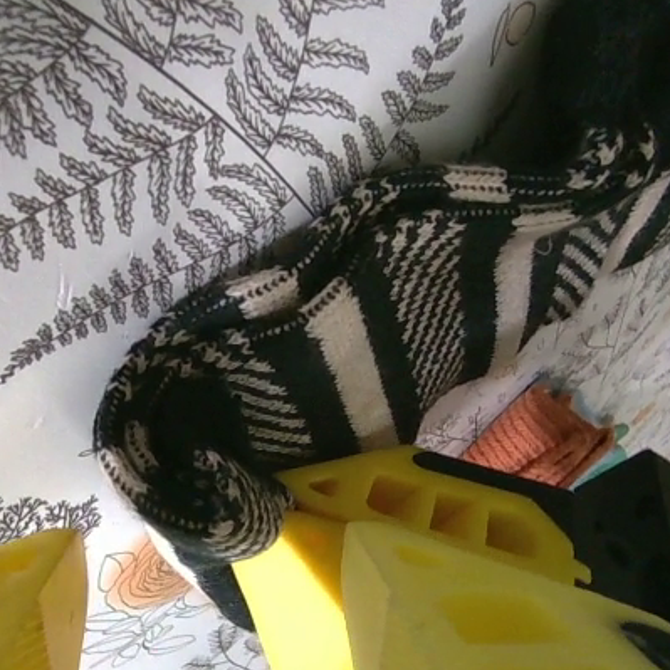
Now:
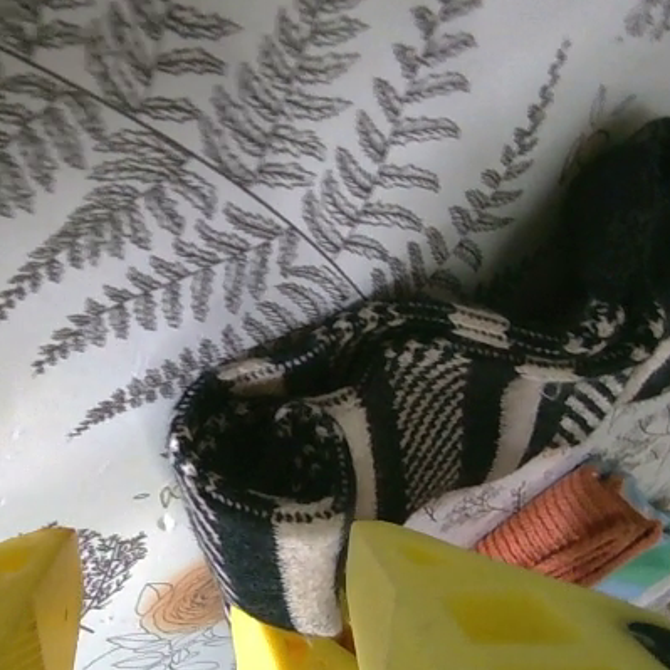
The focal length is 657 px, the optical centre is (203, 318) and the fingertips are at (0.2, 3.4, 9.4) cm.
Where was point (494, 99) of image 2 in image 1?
out of view
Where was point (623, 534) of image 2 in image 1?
[580, 445]
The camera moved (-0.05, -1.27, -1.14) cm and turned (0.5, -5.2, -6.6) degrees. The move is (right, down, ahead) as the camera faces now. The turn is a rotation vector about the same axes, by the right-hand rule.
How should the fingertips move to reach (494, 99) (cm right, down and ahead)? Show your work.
Match in image 1: out of view, so can't triangulate
Depth by eye ≈ 10.4 cm
Right of the camera = (x − centre x) × depth / focal length = (494 − 203) × 10.4 / 657 = 4.6 cm
Down from the camera = (y − centre y) × depth / focal length = (99 − 318) × 10.4 / 657 = -3.5 cm
From the fingertips = (right, down, depth) − fingertips = (4.6, -3.5, 10.4) − (0.2, 3.4, 9.4) = (4.4, -6.9, 1.0) cm
Would the fingertips close on that exact spot? no
